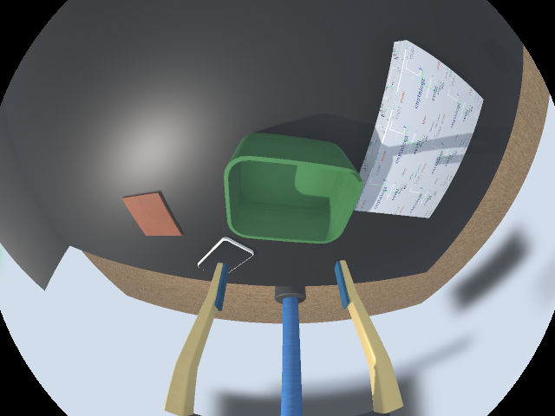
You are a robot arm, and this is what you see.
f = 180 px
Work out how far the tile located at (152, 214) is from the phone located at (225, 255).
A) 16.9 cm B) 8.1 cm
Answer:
A
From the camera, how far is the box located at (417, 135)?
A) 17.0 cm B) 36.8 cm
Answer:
A
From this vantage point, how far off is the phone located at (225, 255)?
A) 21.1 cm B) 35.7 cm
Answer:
B
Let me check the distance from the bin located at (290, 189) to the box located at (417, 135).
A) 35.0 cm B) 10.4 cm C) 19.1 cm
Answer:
C
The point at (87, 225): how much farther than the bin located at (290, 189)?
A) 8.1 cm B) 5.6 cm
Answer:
A
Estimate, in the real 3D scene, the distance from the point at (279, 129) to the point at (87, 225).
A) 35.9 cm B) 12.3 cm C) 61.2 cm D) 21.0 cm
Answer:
C
